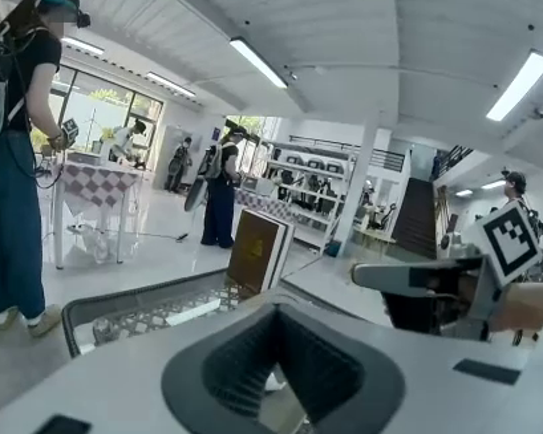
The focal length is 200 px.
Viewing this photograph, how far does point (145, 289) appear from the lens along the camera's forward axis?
43.6 centimetres

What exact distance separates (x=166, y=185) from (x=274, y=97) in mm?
3535

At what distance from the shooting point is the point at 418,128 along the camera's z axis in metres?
3.013

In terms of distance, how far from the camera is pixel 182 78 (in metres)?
3.381

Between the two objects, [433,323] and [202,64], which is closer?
[433,323]

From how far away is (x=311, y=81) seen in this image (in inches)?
114.23

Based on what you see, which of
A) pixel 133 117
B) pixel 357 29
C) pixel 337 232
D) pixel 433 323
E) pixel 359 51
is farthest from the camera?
pixel 133 117

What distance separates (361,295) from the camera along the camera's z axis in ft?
7.395

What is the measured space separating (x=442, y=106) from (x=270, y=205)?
311.0 cm

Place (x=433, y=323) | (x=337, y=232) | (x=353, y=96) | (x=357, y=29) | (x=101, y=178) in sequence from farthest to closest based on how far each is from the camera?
(x=337, y=232), (x=353, y=96), (x=357, y=29), (x=101, y=178), (x=433, y=323)

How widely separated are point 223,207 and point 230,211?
4.10 inches

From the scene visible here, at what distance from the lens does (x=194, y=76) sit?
348.0 cm

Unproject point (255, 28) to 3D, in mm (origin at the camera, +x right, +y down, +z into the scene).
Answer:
(-216, -2376, 1927)

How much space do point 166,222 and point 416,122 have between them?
4.672 m

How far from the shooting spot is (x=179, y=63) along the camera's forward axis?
3.079 metres

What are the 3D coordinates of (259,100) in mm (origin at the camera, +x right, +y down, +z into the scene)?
(-289, -2722, 4224)

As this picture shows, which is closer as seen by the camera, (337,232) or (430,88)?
(430,88)

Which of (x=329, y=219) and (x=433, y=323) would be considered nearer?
(x=433, y=323)

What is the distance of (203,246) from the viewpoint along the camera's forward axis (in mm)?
2426

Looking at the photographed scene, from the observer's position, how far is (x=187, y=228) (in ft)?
9.293

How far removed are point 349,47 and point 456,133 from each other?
2608 millimetres

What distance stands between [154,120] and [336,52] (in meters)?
4.657

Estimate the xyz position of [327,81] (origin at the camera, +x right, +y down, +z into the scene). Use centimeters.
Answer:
(89.3, -217.9, 275.4)
